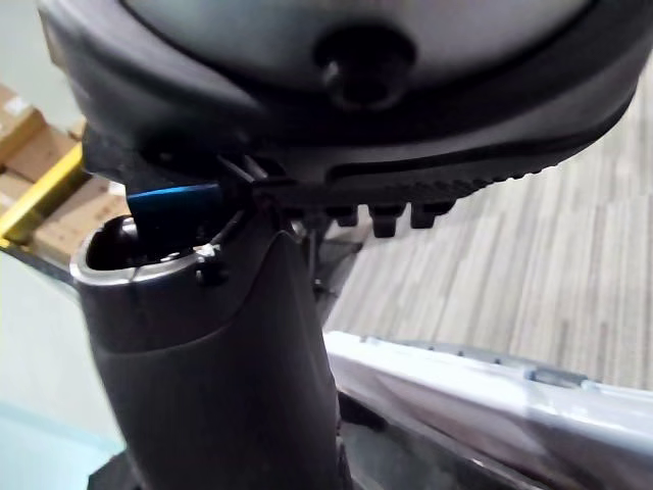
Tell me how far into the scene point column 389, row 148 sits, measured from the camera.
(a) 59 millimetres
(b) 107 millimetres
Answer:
a
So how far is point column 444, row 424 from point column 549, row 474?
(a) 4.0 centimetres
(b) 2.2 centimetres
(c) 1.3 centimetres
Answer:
a
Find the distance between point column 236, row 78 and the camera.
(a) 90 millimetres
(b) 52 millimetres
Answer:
b
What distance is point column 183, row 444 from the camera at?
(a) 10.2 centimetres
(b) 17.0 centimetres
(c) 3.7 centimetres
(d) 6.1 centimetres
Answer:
d
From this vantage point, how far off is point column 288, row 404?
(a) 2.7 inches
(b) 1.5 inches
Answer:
a
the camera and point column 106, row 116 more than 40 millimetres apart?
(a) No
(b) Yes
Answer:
b
